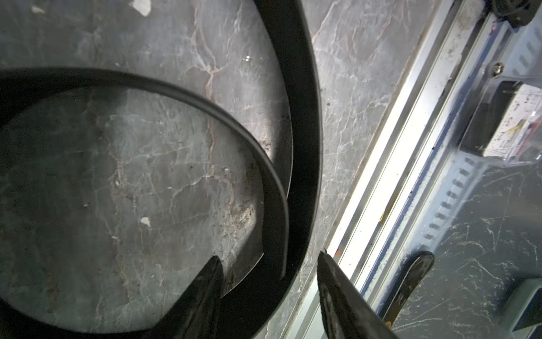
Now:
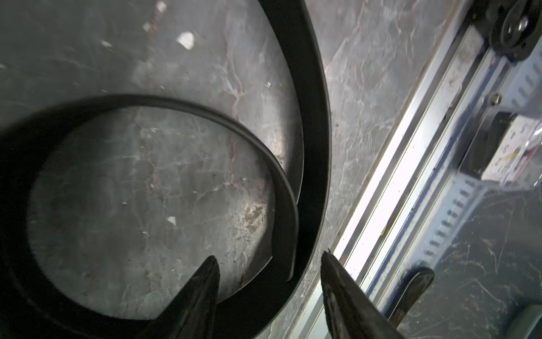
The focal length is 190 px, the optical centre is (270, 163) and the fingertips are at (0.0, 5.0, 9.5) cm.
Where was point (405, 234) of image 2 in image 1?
[405, 219]
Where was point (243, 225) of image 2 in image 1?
[229, 221]
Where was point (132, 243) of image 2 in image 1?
[100, 250]
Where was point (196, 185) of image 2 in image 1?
[170, 179]
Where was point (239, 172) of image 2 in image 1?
[220, 162]
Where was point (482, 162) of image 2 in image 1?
[483, 137]
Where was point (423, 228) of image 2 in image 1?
[422, 211]
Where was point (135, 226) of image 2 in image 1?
[102, 230]
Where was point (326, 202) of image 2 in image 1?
[319, 190]
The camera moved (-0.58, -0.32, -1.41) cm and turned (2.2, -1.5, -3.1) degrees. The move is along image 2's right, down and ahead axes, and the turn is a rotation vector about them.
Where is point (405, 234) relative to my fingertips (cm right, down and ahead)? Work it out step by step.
Same point in image 1: (405, 219)
Lens distortion: small
Corrected for the turn = (405, 219) rotated by (-2.2, 1.5, 3.1) degrees = (411, 236)
Shift in x = 411 - 405 = 6 px, too small to triangulate
Depth by eye: about 17.8 cm
Right of the camera: about 12.7 cm
Down from the camera: about 6.3 cm
Offset = (right, down, depth) - fingertips = (12.7, 6.3, 17.8) - (0.0, 5.0, 9.5) = (12.7, 1.3, 8.3) cm
Between the fingers? no
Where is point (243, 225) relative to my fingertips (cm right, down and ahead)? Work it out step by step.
Same point in image 1: (229, 221)
Lens distortion: small
Corrected for the turn = (229, 221) rotated by (-2.2, 1.5, 3.1) degrees = (230, 227)
Shift in x = 230 - 243 = -13 px
Pixels from centre = 230 - 270 = -40 px
Depth = (focal length * move right - pixels from centre * move ahead) / shift = (190 * (-0.58) - (-40) * (-1.41)) / (-13) = (-110.2 - 56.4) / (-13) = -166.6 / (-13) = 12.8 cm
Right of the camera: about -1.8 cm
Down from the camera: about 3.9 cm
Offset = (right, down, depth) - fingertips = (-1.8, 3.9, 12.8) - (0.0, 5.0, 9.5) = (-1.8, -1.1, 3.3) cm
Between the fingers? no
